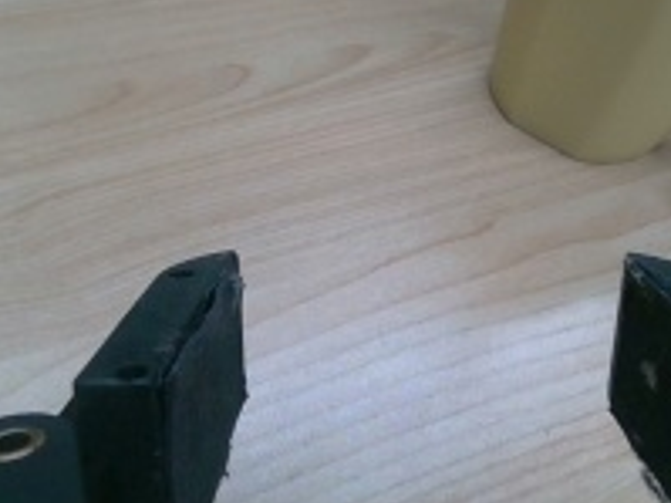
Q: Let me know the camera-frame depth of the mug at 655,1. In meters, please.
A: 0.208 meters.
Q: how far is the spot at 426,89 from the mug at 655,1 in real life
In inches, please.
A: 3.6 inches.
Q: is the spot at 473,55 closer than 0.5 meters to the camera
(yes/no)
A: Yes.
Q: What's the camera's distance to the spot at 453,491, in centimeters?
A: 18.0 centimeters.
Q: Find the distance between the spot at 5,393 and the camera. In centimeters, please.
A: 17.9 centimeters.
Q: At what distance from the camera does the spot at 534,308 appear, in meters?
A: 0.220 meters.
